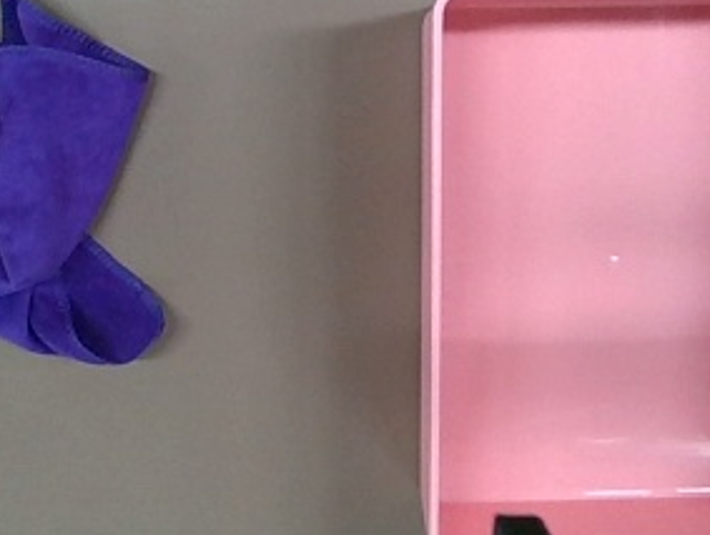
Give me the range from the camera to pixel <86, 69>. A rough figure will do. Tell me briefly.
The distance from the camera to pixel <86, 69> is 20 inches.
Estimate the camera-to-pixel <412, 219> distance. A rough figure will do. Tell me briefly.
Pixel <412, 219> appears at a camera distance of 22 inches.
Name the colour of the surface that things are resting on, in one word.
Grey
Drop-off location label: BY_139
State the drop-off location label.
The drop-off location label is BY_139.
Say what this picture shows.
The picture shows a purple-blue cloth and an open pink container on a plain grey-brown surface.
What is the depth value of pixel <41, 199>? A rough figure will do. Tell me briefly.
Along the camera's viewing axis, pixel <41, 199> is 20 inches out.
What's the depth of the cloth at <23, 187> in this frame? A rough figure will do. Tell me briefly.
Relative to the camera, the cloth at <23, 187> sits at a depth of 20 inches.
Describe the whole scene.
A crumpled purple-blue cloth lies on a plain grey-brown surface at the left. On the right is an empty pink container with raised sides, partly out of view. A small dark shape, probably part of the gripper, pokes in at the bottom edge.
